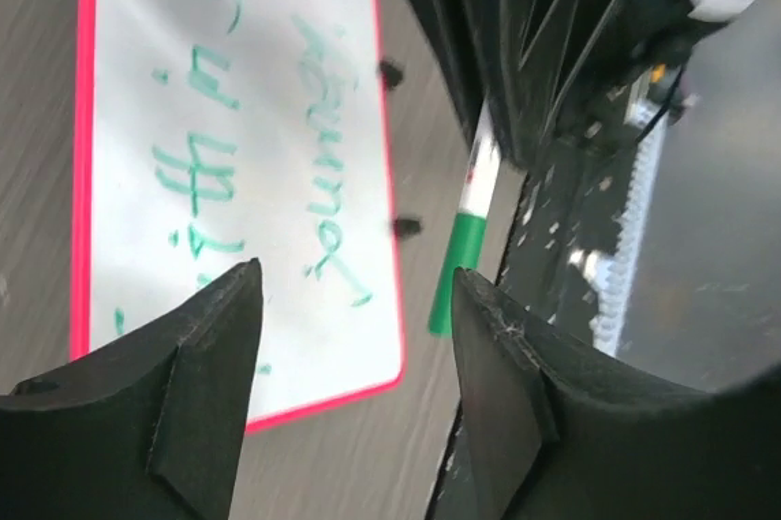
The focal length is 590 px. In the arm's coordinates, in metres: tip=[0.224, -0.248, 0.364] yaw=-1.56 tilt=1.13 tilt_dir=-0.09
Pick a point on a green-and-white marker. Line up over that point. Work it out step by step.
Green-and-white marker: at (467, 236)
Where the gripper would land: (288, 321)
Error right in the picture ≈ 0.045 m
Error up in the picture ≈ 0.019 m
Picture right, in the arm's axes = (cos(yaw), sin(yaw)) = (cos(-1.56), sin(-1.56)) = (0.011, -1.000)
Picture up, in the arm's axes = (-sin(yaw), cos(yaw)) = (1.000, 0.011)
Move = error right * picture right + error up * picture up = 0.045 * (0.011, -1.000) + 0.019 * (1.000, 0.011) = (0.019, -0.045) m
Goal = tip + move = (0.224, -0.248) + (0.019, -0.045) = (0.243, -0.293) m
Distance to move = sqrt(0.019^2 + (-0.045)^2) = 0.049 m
Lined up before the move (within 0.02 m)? 0.049 >= 0.02, so no
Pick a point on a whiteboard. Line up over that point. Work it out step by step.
Whiteboard: at (234, 171)
Where the gripper would land: (288, 321)
Error right in the picture ≈ -0.035 m
Error up in the picture ≈ 0.080 m
Picture right, in the arm's axes = (cos(yaw), sin(yaw)) = (cos(-1.56), sin(-1.56)) = (0.011, -1.000)
Picture up, in the arm's axes = (-sin(yaw), cos(yaw)) = (1.000, 0.011)
Move = error right * picture right + error up * picture up = -0.035 * (0.011, -1.000) + 0.080 * (1.000, 0.011) = (0.080, 0.036) m
Goal = tip + move = (0.224, -0.248) + (0.080, 0.036) = (0.304, -0.212) m
Distance to move = sqrt(0.080^2 + 0.036^2) = 0.088 m
Lined up before the move (within 0.02 m)? 0.088 >= 0.02, so no
